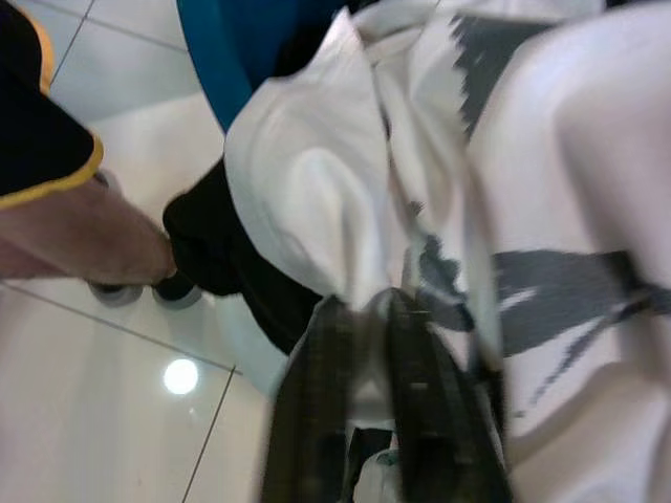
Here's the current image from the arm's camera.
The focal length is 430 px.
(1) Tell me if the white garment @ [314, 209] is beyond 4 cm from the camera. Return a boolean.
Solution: true
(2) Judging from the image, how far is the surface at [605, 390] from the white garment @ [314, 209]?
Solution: 7.9 cm
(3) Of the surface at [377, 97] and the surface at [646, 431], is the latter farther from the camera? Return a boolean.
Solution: false
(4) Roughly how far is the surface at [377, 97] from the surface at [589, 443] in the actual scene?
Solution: 10.5 cm
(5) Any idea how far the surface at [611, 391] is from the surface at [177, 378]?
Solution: 82.4 cm
